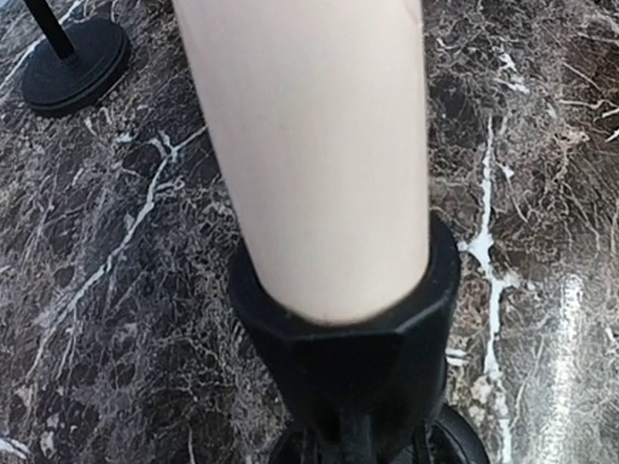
1. How far does the spot at pixel (x=17, y=77) lie from the point of view of this shot (meters)?
0.413
2. Could you estimate how far the spot at pixel (x=94, y=258) is from the camera (meters)?
0.309
3. In this picture, how far from the camera is the spot at pixel (x=272, y=318) (meters)?
0.078
4. what depth is the spot at pixel (x=32, y=355) at
(Unit: meters)
0.283
5. I'm trying to tell which is farther from the camera, the spot at pixel (x=77, y=40) or the spot at pixel (x=413, y=283).
spot at pixel (x=77, y=40)
6. Estimate the camera's range to the spot at pixel (x=485, y=221). (Unit: meters)
0.282
